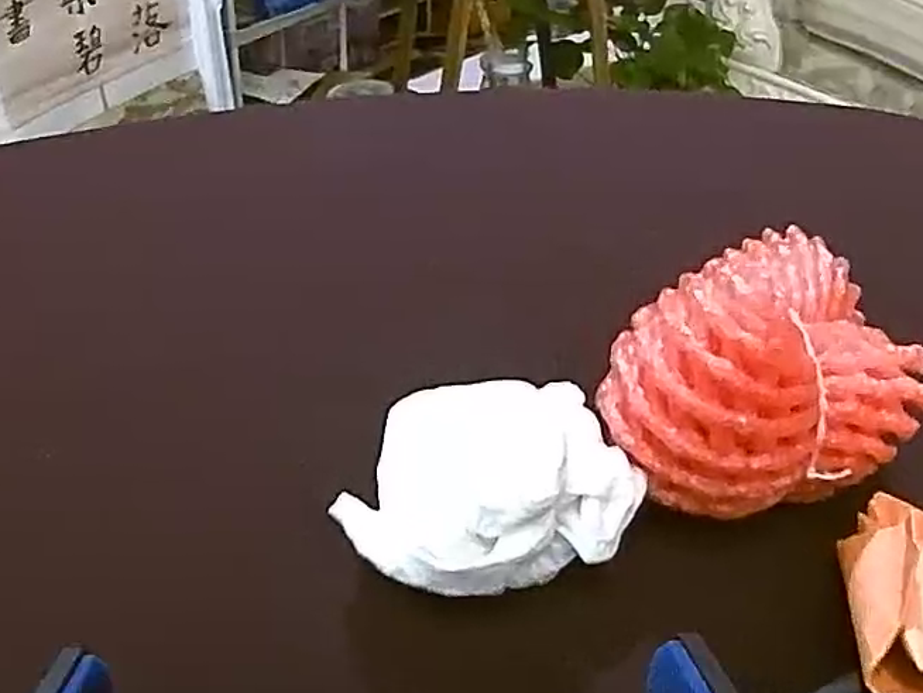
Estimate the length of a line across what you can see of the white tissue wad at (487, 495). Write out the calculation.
Physical size ≈ 3.7 cm
Edges: (476, 383), (498, 595)
Size in the image = √((498 - 476)² + (595 - 383)²) = 213 px
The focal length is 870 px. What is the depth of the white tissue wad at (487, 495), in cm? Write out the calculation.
Depth = focal length · physical size / size in the image = 870 · 3.7 / 213 = 15.1 cm
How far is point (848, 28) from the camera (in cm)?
128.6
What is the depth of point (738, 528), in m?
0.171
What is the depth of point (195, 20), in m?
1.100
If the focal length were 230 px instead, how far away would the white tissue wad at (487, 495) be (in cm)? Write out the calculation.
Depth = focal length · physical size / size in the image = 230 · 3.7 / 213 = 4.0 cm
